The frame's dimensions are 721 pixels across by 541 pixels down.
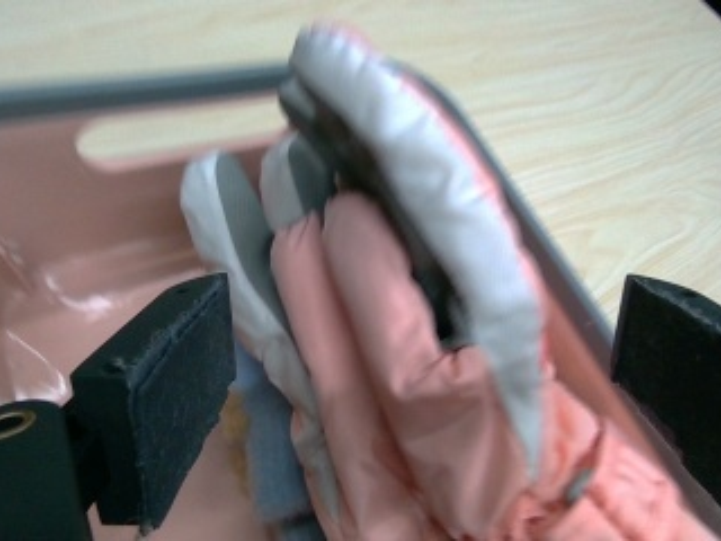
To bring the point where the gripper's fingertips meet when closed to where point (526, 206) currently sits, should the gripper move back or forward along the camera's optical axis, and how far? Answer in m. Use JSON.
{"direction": "forward", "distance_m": 0.068}

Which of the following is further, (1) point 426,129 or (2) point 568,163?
(2) point 568,163

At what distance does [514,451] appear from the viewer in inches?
3.97

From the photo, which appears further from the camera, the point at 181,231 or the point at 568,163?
the point at 568,163

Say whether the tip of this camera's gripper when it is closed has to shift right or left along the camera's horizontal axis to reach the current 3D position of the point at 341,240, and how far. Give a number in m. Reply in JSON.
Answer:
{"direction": "left", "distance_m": 0.019}

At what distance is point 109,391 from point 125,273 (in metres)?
0.173

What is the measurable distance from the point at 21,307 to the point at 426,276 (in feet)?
0.573

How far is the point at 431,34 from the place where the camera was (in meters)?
0.379

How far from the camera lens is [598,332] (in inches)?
6.55

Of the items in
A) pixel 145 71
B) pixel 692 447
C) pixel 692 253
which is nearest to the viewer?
pixel 692 447

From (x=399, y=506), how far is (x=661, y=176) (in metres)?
0.366

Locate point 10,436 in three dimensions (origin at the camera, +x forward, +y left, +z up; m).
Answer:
(0.060, 0.042, -0.020)

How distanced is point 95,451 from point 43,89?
0.136 meters

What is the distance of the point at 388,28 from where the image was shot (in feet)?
1.203

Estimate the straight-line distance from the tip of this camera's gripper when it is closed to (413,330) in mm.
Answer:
7

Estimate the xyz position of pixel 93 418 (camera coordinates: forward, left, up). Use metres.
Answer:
(0.065, 0.035, -0.019)

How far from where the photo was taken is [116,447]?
2.60 inches

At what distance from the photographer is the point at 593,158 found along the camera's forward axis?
36.1 centimetres

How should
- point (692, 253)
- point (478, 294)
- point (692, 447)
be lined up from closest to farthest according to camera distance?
1. point (692, 447)
2. point (478, 294)
3. point (692, 253)

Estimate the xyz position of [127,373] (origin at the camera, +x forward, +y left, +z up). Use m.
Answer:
(0.065, 0.030, -0.013)

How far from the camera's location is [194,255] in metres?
0.232

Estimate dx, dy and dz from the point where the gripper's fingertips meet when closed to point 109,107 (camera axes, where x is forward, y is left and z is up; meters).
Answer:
(0.046, 0.095, 0.060)

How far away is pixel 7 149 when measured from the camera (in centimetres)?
15.9

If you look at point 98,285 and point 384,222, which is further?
point 98,285

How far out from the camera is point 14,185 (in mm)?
170

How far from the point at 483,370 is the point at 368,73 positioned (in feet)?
0.218

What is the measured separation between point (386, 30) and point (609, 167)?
0.197m
